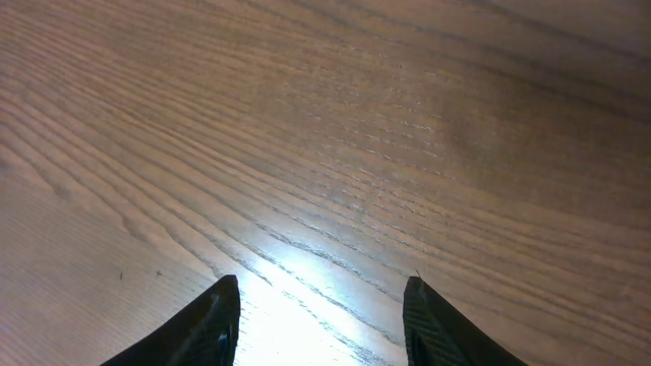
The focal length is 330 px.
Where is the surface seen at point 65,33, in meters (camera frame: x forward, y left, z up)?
(0.283, 0.223, 0.129)

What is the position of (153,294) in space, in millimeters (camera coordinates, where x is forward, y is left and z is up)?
(263, 136, -90)

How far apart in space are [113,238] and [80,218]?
0.039 m

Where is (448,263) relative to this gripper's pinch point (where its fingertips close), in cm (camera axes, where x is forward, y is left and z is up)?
(10.5, -7.7, -1.5)

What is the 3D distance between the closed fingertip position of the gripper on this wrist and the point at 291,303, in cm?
14.5

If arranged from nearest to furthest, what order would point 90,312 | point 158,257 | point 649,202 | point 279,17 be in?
point 649,202
point 279,17
point 158,257
point 90,312

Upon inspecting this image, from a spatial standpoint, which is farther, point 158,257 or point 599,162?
point 158,257

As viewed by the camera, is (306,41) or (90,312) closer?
(306,41)

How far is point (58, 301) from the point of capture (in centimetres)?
29.2

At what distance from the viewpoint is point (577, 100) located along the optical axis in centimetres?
17.9

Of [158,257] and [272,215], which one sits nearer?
[272,215]

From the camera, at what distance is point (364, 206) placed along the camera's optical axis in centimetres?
21.4

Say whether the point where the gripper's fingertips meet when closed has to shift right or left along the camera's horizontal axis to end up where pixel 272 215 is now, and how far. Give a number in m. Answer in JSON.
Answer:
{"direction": "left", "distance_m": 0.035}

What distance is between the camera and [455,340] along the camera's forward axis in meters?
0.061

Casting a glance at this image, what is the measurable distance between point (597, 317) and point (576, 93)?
0.406ft

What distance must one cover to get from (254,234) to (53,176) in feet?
0.668

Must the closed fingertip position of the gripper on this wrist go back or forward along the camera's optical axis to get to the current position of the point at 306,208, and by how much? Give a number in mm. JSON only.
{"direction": "forward", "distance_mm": 130}

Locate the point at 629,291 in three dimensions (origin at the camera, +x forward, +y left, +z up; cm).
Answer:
(17.5, -16.4, -5.9)

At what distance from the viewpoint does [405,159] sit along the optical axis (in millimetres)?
206

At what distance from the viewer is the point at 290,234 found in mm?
229

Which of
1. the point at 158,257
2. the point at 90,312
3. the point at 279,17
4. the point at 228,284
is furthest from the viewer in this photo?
the point at 90,312

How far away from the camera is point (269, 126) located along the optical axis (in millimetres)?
231

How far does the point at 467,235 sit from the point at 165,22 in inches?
10.50

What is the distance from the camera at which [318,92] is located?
0.221 m

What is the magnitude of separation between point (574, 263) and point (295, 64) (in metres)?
0.207

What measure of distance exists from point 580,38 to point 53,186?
40.6 cm

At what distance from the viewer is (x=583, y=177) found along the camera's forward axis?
17.9 cm
